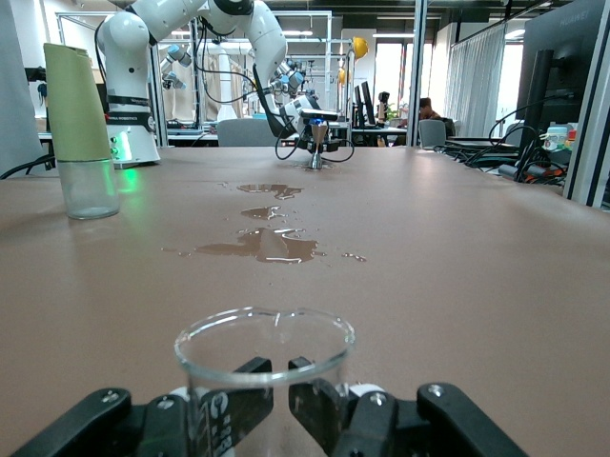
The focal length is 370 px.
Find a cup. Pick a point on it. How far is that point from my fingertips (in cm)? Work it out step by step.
Where the fingertips would meet: at (282, 364), depth ≈ 16.4 cm
Cup: at (268, 389), depth ≈ 10.8 cm
Ahead = object depth − fingertip depth = 10.8 − 16.4 = -5.6 cm
Right of the fingertips ≈ -0.1 cm
Down from the fingertips ≈ -1.3 cm
Distance = √(ahead² + right² + down²) = √((-5.6)² + (-0.1)² + (-1.3)²) = 5.7 cm
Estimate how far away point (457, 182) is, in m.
0.847
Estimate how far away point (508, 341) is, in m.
0.254
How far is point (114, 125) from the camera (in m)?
1.028
